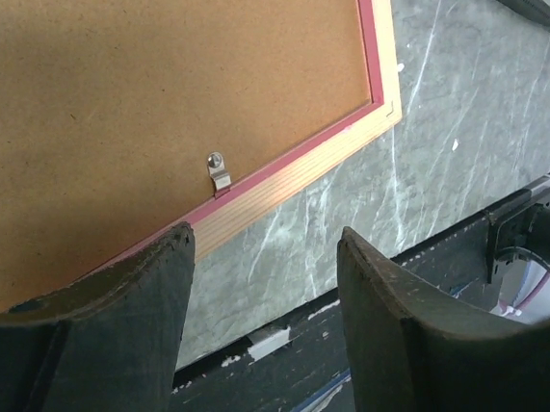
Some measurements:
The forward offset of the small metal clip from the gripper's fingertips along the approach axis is 3 centimeters.
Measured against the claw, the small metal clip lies left.
